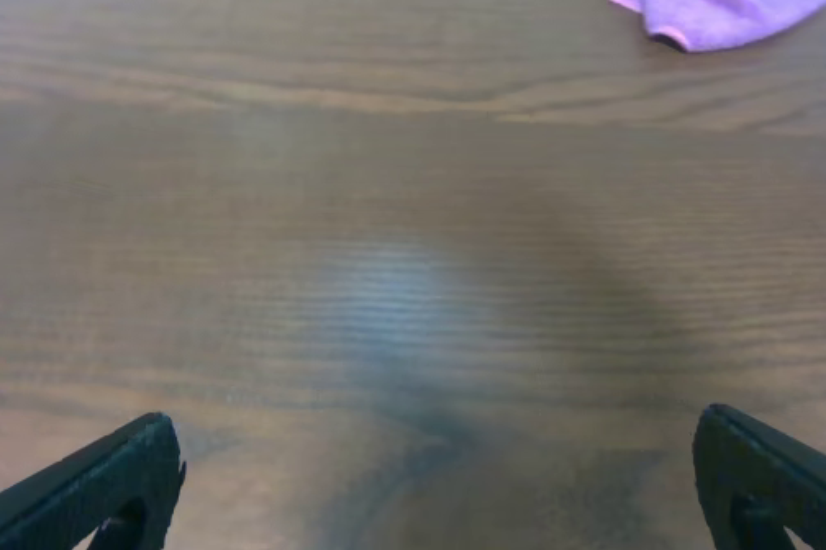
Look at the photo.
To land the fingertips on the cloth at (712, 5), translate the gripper 7.3 inches to the right, 3.0 inches up and 12.2 inches forward.
